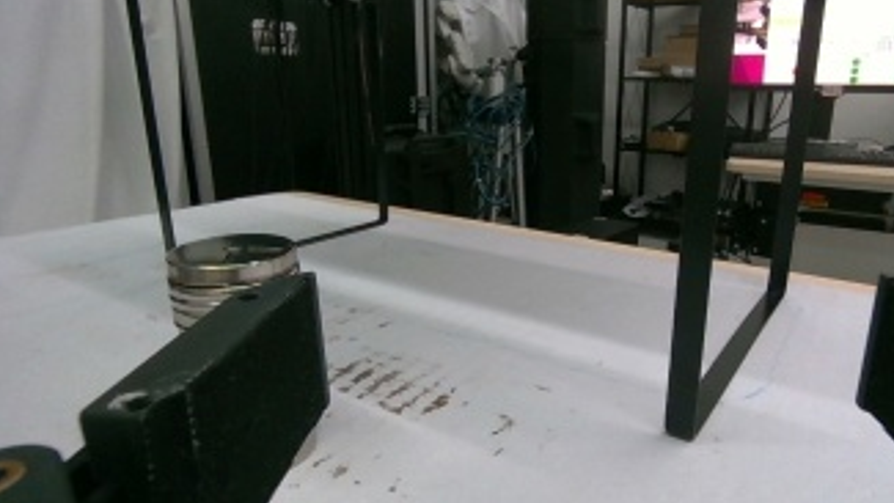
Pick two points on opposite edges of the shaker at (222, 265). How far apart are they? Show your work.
True size ≈ 3.9 cm
Opposite edges: (168, 293), (279, 237)
Apparent size = √((279 - 168)² + (293 - 237)²) = 124 px
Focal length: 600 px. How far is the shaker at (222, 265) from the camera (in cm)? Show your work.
Distance from the camera = focal length · true size / apparent size = 600 · 3.9 / 124 = 18.9 cm
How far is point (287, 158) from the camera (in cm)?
208.8
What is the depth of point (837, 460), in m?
0.22
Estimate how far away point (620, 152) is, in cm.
340.9
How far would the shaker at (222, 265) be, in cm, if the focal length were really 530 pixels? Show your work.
Distance from the camera = focal length · true size / apparent size = 530 · 3.9 / 124 = 16.7 cm
